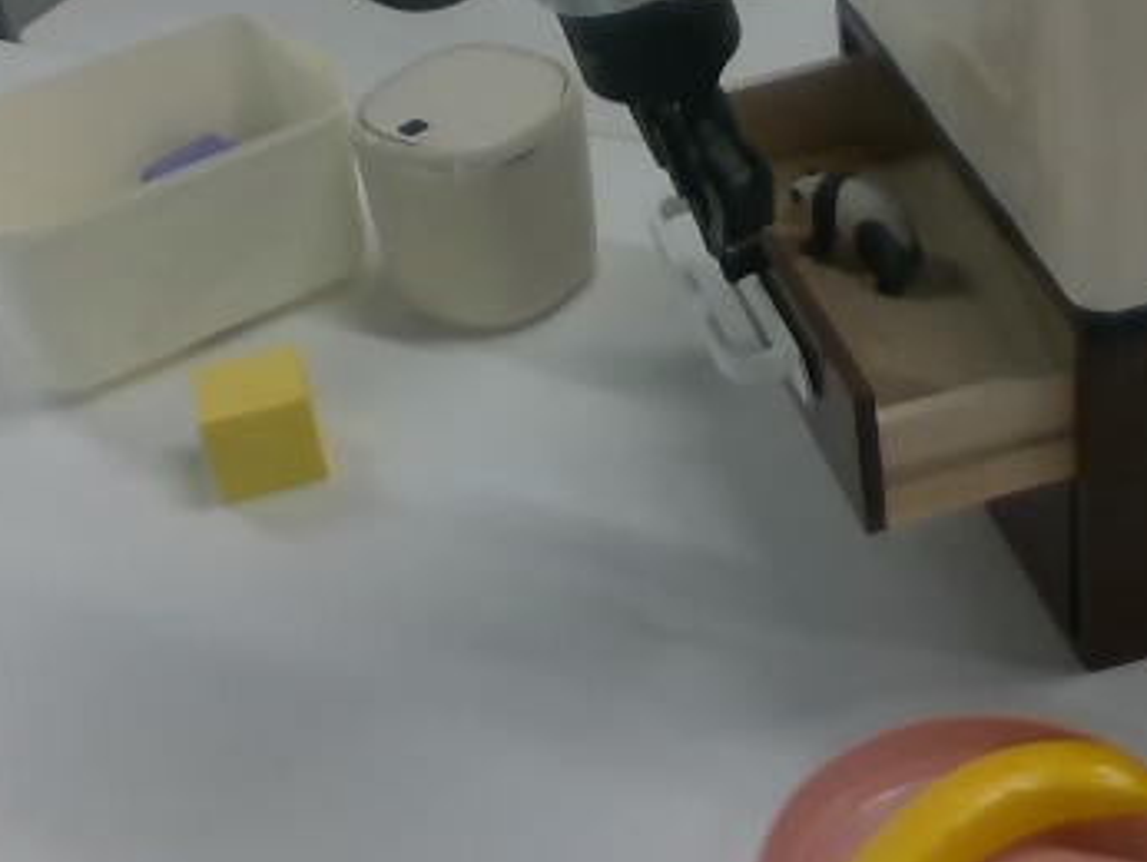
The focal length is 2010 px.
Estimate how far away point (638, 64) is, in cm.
84.9
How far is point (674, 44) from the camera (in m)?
0.845
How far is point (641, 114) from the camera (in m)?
0.914
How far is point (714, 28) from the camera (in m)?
0.853
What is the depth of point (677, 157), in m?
0.899
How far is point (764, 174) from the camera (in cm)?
86.7
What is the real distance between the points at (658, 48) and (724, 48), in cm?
3.4
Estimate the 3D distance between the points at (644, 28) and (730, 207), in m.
0.091
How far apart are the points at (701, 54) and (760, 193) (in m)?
0.068
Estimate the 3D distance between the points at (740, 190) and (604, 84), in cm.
7.4
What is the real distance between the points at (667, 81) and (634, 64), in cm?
1.7
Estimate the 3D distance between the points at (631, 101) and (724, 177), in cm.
5.2
